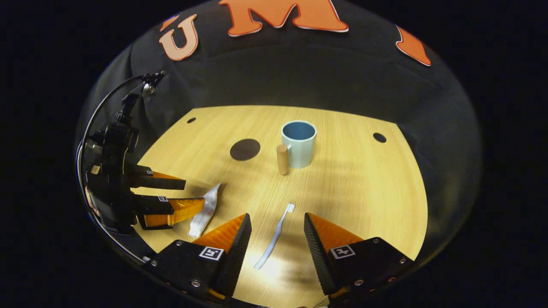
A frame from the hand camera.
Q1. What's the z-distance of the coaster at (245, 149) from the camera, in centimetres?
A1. About 37.8 centimetres

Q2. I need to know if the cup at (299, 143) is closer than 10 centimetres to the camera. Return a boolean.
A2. False

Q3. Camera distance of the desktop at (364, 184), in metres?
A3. About 0.267 metres

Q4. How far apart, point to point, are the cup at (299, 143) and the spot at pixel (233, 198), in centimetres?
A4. About 19.2 centimetres

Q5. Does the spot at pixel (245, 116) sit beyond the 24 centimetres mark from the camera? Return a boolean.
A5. True

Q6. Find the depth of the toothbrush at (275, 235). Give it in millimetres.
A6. About 214 millimetres

